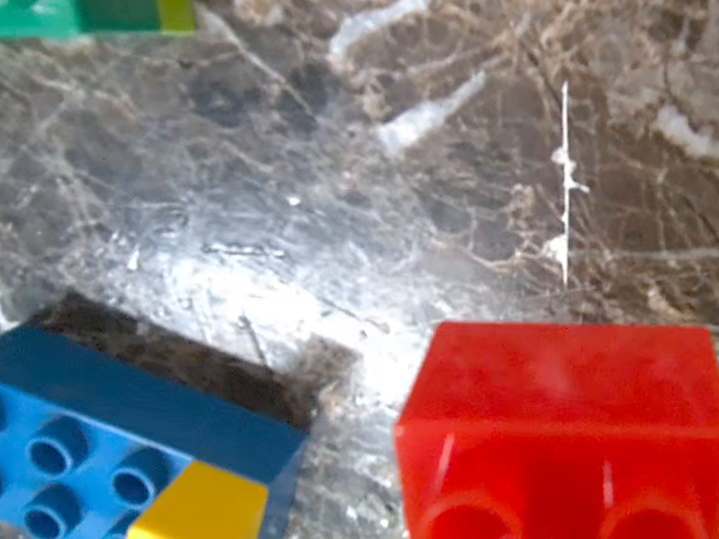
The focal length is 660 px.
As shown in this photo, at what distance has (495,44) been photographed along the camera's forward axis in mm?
119

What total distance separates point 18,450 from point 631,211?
129mm

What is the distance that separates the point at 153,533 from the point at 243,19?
0.09 metres

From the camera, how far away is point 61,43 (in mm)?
148

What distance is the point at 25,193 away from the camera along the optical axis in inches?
6.34

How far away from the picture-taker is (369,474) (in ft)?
0.51

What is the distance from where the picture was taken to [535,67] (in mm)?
118

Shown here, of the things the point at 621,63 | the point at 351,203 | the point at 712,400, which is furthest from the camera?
the point at 351,203

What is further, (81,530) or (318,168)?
(81,530)

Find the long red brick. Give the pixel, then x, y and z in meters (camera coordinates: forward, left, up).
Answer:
(567, 453), at (0.059, -0.019, -0.016)

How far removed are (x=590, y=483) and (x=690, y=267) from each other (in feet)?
0.24

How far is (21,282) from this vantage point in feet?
0.55

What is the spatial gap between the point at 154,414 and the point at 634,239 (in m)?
0.10

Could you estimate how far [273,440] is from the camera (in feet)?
0.50

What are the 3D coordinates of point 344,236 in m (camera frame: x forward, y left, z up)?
(0.140, 0.001, 0.006)

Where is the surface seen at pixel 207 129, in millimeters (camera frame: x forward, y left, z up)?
(143, 26, 24)

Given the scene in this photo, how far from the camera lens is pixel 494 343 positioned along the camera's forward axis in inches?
2.83

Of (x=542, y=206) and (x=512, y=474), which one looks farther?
(x=542, y=206)
